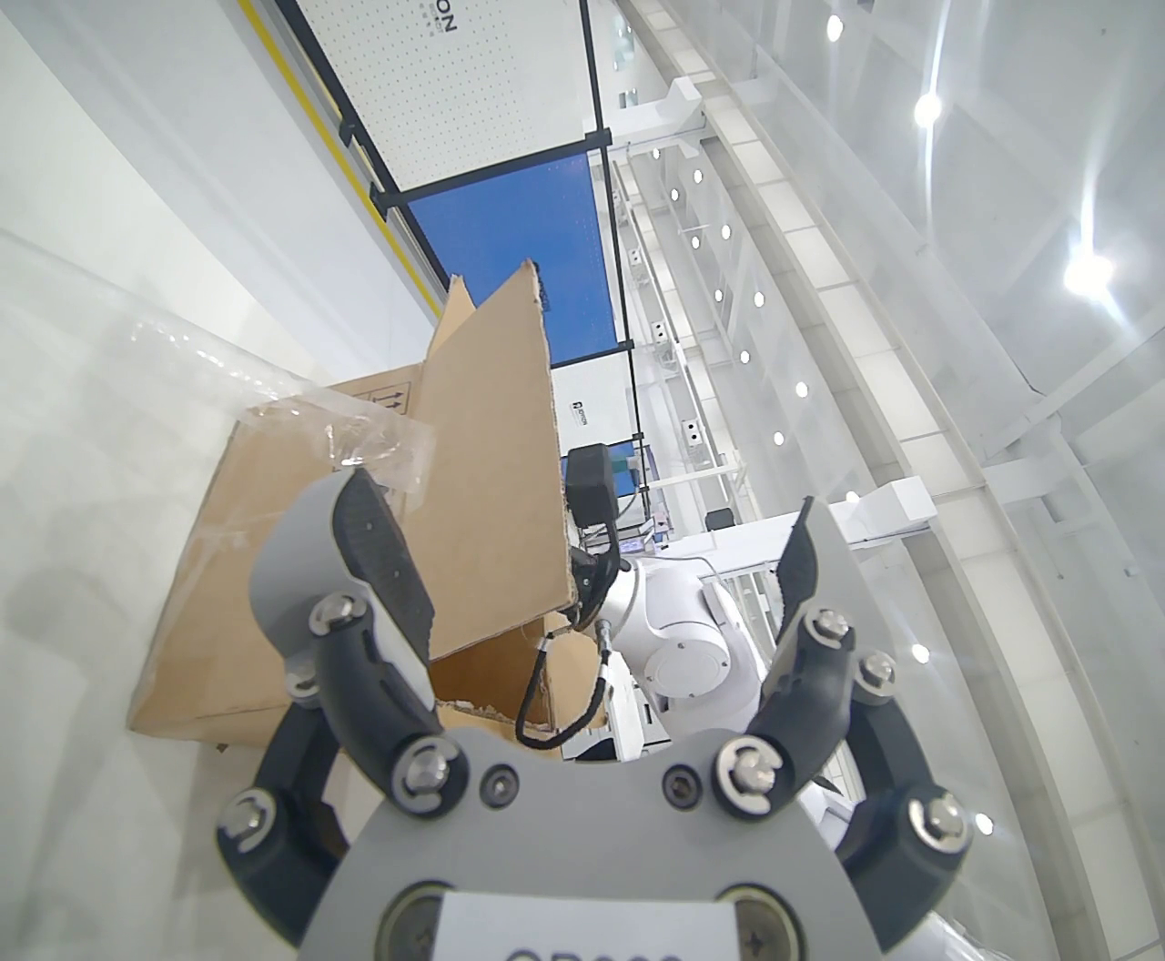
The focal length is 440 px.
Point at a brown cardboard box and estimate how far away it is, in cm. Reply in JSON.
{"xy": [487, 525], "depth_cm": 21.7}
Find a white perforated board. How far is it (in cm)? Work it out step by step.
Position in the image: (450, 88)
Opposite edges: (348, 94), (578, 94)
Apparent span = 578 − 348 = 230 px
True span ≈ 95.2 cm
Distance = focal length × true span / apparent span = 440 × 95.2 / 230 = 182.1 cm
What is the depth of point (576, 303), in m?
2.818
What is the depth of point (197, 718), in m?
0.209
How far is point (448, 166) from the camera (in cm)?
198.2
